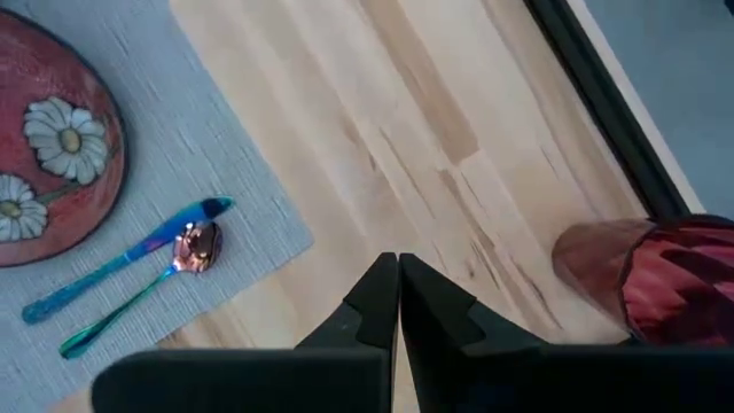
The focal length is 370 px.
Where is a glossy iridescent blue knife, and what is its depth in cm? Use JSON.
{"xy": [204, 210], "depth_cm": 33.5}
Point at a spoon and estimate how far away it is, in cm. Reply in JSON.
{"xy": [197, 247], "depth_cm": 32.8}
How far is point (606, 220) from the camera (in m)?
0.33
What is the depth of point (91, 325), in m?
0.34
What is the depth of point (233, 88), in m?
0.33
